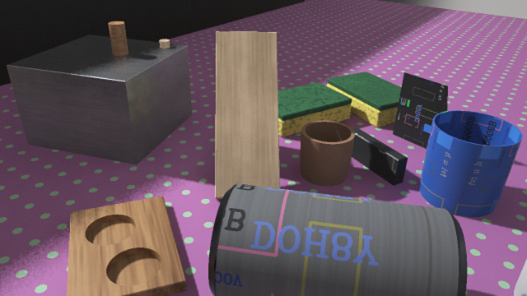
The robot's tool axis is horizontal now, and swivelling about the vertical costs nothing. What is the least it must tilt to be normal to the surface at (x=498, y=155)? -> 0 degrees
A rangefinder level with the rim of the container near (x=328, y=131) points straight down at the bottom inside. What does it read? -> 0.03 m
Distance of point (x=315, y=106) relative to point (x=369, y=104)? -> 0.06 m
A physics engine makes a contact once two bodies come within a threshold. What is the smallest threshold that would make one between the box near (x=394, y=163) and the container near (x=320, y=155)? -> 0.02 m
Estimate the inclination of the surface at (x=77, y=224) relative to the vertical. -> 90 degrees
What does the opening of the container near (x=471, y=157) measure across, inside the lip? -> 0.06 m
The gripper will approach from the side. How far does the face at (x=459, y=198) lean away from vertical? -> 2 degrees
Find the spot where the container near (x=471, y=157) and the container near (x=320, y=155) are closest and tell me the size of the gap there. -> 0.06 m
